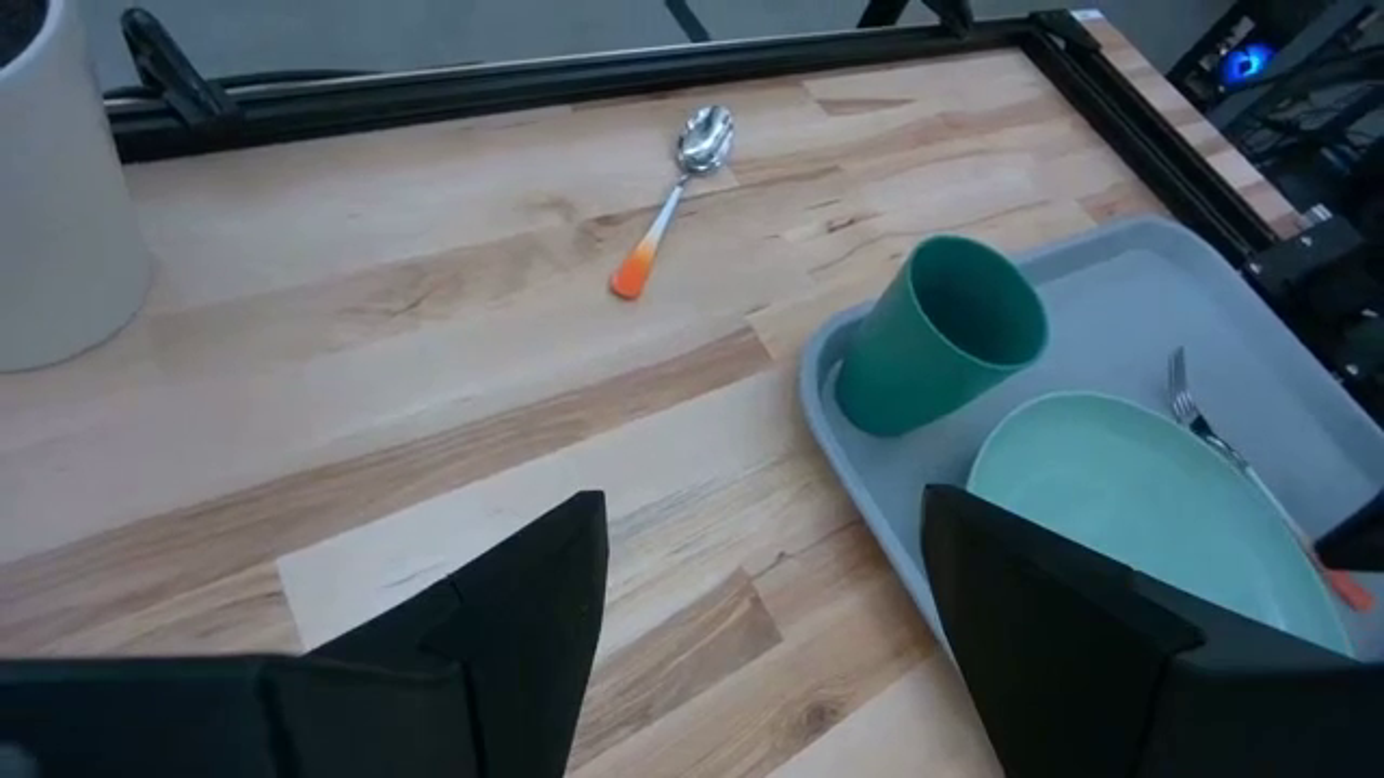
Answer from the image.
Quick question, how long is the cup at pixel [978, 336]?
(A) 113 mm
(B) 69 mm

(A)

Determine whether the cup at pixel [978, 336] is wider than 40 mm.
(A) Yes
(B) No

(A)

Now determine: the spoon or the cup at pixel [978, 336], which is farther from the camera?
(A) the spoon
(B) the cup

(A)

